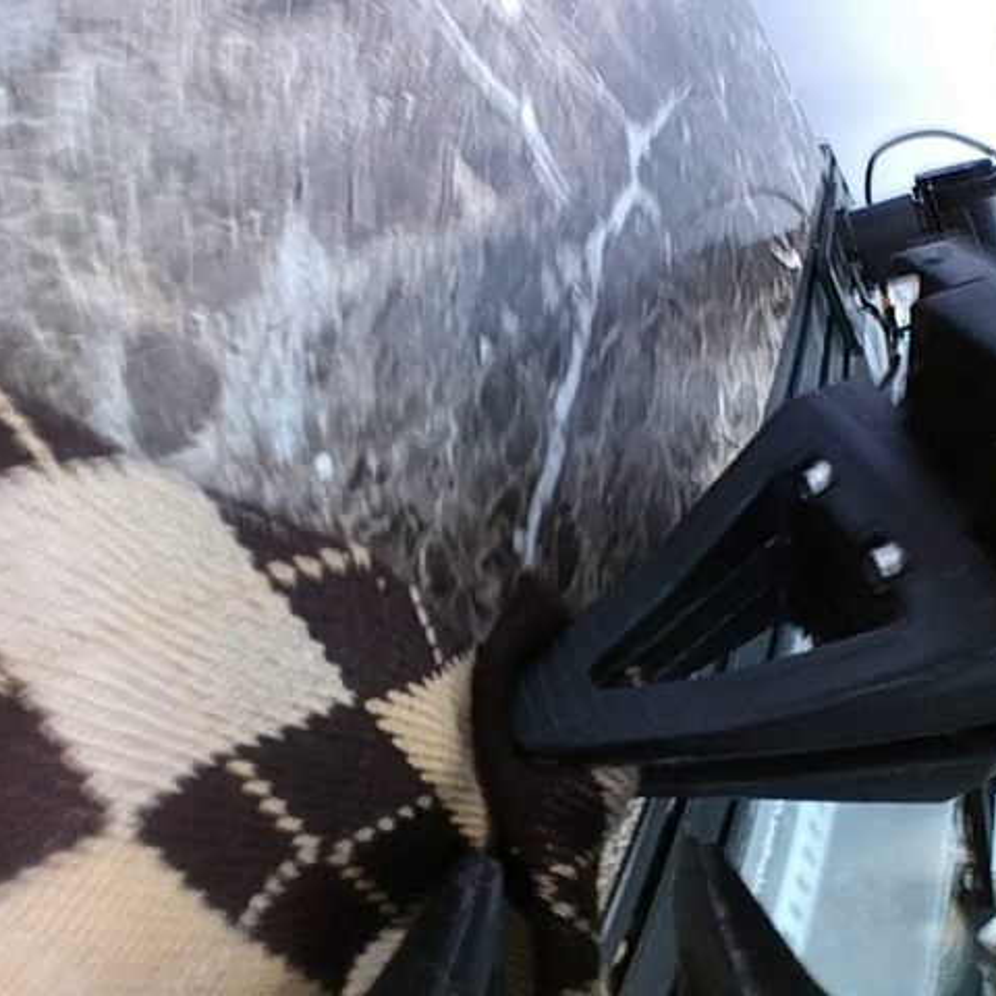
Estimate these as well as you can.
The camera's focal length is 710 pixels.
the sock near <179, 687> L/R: left
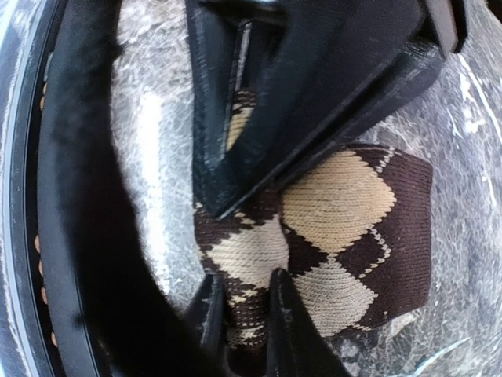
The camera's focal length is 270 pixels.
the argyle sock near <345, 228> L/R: right
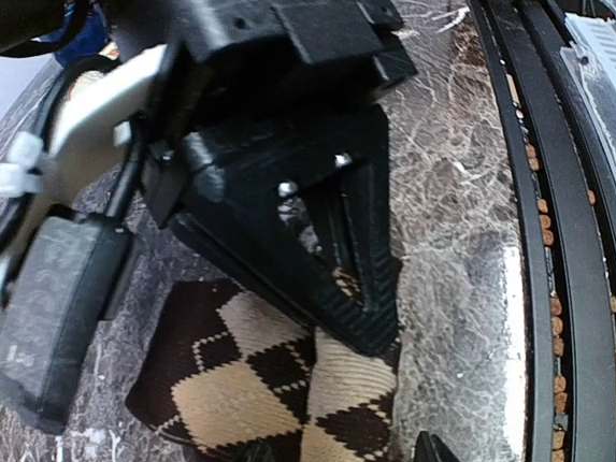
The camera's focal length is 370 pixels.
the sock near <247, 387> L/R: left
